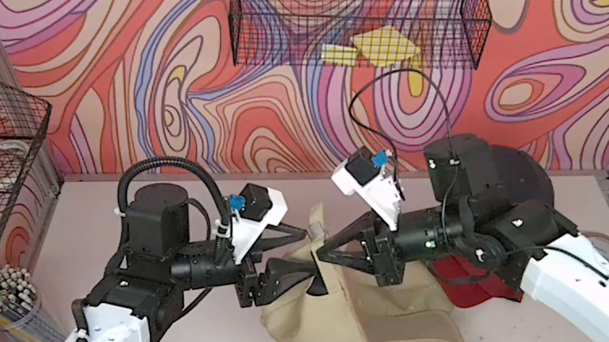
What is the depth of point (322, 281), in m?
0.726
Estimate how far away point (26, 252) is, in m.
1.161
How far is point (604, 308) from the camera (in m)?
0.508
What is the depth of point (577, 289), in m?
0.523
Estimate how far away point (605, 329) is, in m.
0.510
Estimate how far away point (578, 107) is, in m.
1.148
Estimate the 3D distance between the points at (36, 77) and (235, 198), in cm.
65.4
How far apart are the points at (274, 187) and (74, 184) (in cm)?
74.3
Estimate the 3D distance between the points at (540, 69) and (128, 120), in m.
0.784
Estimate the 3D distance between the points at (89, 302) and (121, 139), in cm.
68.2
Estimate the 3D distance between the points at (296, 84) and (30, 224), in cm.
60.2
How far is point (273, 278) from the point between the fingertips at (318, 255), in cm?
7.3
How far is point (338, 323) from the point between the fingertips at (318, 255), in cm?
8.7
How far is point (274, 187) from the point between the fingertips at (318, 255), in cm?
10.6
